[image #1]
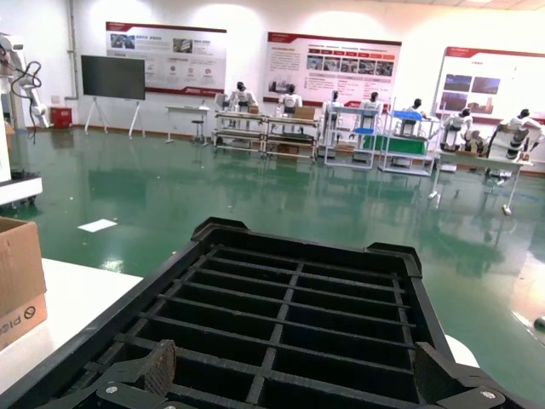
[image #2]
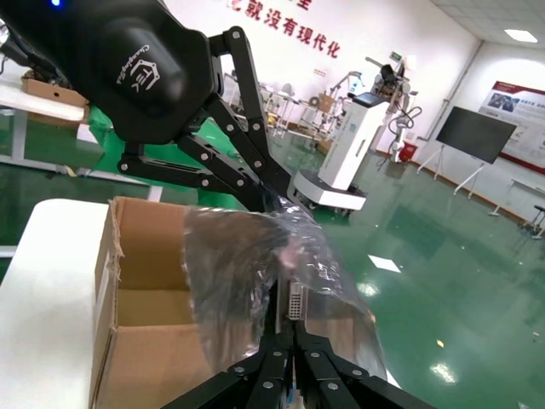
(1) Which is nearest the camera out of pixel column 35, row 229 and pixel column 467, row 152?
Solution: pixel column 35, row 229
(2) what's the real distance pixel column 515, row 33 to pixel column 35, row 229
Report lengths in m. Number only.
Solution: 7.41
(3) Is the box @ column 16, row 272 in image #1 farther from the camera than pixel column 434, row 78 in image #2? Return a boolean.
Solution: False
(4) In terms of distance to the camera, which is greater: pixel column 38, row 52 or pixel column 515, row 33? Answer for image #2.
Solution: pixel column 515, row 33
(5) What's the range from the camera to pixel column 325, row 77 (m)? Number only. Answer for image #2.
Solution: 5.88
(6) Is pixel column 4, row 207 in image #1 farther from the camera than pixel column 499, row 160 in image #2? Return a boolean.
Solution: False
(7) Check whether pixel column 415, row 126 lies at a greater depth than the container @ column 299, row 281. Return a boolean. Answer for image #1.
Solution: True
